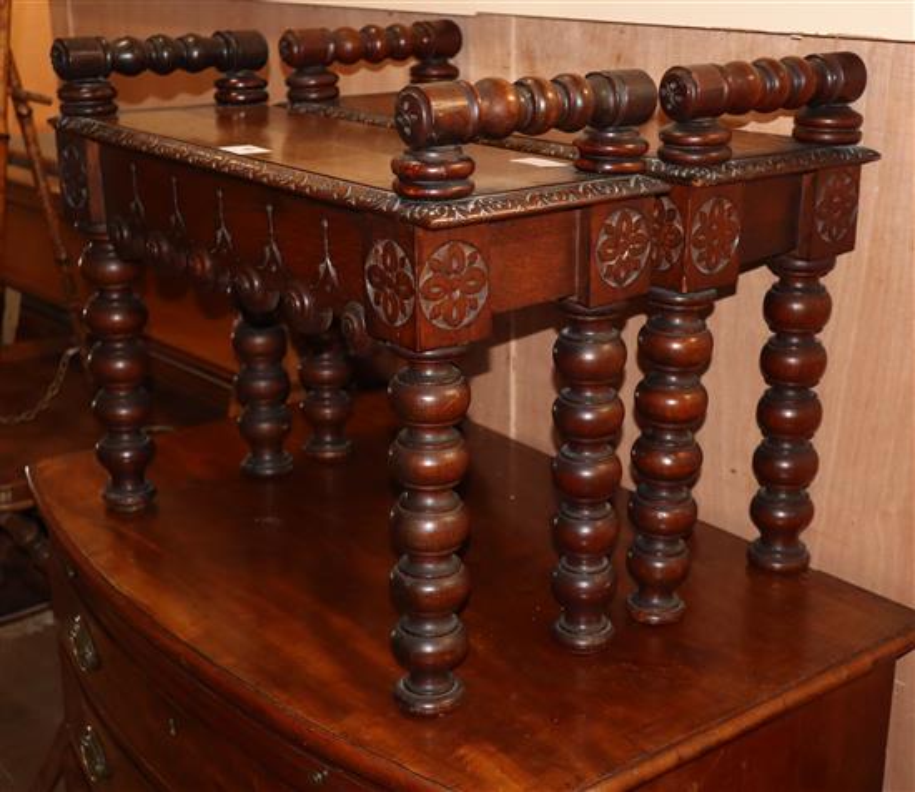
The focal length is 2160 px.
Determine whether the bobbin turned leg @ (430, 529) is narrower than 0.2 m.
yes

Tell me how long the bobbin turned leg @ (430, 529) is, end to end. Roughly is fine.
roughly 0.3 m

